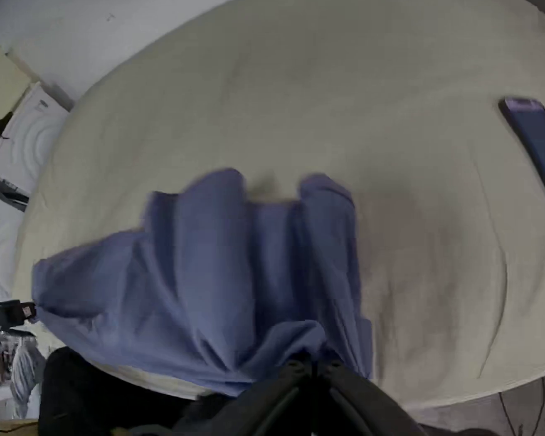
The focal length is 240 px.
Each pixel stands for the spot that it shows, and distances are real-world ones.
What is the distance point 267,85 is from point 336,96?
9.5cm

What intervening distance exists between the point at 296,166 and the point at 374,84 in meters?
0.134

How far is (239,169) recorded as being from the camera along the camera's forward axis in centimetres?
22.9

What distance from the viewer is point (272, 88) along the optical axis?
0.267m

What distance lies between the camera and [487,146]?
5.86 inches

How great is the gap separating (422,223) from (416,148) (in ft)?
0.235

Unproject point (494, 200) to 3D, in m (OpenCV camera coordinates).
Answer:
(0.175, -0.021, 0.132)

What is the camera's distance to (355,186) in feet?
0.588

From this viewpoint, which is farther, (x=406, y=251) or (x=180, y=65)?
(x=180, y=65)

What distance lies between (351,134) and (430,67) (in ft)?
0.504

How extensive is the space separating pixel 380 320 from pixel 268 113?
23.0 cm

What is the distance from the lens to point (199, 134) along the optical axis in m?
0.278

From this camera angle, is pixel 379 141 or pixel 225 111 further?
pixel 225 111

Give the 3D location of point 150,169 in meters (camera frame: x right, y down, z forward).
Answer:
(-0.164, -0.066, 0.291)

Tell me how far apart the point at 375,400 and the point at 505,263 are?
0.155 m

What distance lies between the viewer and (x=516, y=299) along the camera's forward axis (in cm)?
9.9

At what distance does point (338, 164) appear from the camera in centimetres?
19.3

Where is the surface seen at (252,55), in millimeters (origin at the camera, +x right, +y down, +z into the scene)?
(-42, -259, 325)

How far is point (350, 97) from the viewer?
22.0 cm

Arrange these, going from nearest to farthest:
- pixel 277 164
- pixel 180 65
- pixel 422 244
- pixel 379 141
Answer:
pixel 422 244, pixel 379 141, pixel 277 164, pixel 180 65

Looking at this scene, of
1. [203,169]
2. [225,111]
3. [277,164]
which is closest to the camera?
[277,164]

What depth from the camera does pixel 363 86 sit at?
0.726 ft

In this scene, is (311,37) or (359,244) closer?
(359,244)
